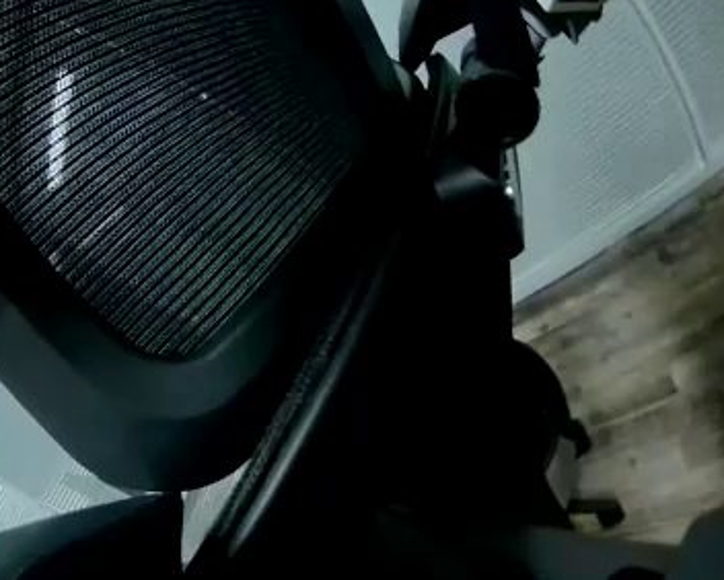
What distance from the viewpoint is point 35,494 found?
0.657 metres

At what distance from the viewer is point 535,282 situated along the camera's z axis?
1350 millimetres

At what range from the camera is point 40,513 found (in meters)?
0.629

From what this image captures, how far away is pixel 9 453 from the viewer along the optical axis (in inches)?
25.77

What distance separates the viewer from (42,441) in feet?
2.610

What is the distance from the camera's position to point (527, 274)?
133.9cm
